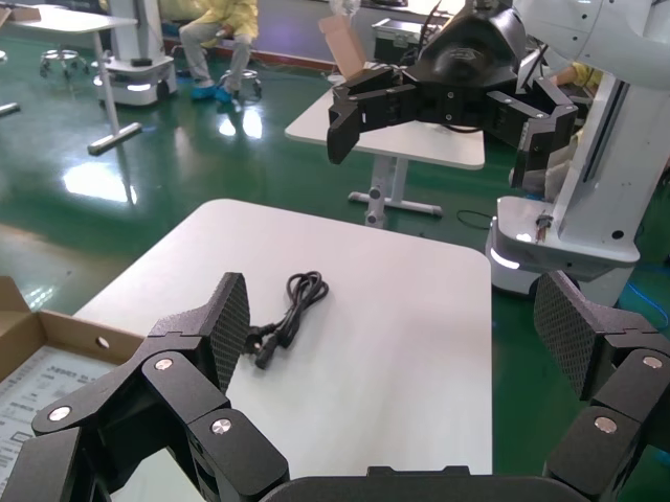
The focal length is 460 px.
the surface at <451, 248> camera depth: 0.9 m
farther one between the surface at <229, 85> and the surface at <660, 139>: The surface at <229, 85>
the surface at <229, 85> ↔ the surface at <214, 176> distance: 1.5 m
camera range to the surface at <150, 43>: 3.6 m
the surface at <214, 176> distance from lens: 2.7 m
range to the surface at <405, 197>: 2.7 m
depth to the surface at <51, 348>: 0.6 m
true distance the surface at <405, 197> to the surface at <451, 248>: 1.9 m
